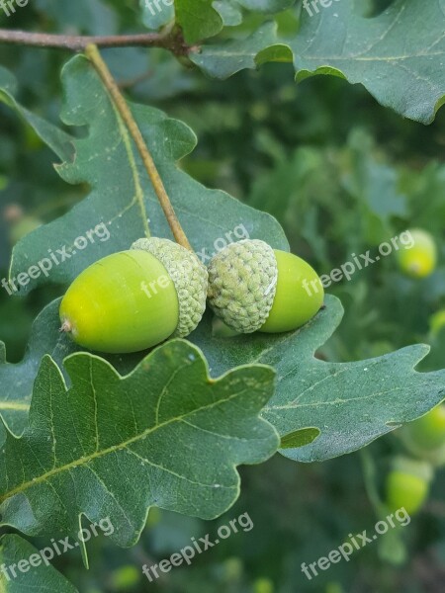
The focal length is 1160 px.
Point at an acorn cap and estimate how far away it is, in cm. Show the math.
Position in the image: (181, 279)
Opposite edges: (163, 239), (199, 321)
Size in the image = √((199 - 163)² + (321 - 239)²) = 90 px
Physical size ≈ 1.7 cm
Distance from the camera = focal length × physical size / size in the image = 1160 × 1.7 / 90 = 21.9 cm
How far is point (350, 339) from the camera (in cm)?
32.4
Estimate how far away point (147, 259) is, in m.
0.224
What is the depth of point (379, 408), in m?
0.223
